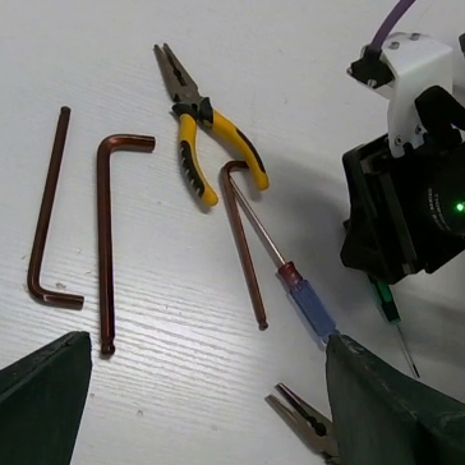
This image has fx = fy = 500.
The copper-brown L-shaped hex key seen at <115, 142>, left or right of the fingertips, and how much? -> Left by 8.2 cm.
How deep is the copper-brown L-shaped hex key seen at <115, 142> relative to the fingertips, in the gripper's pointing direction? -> 25.6 cm.
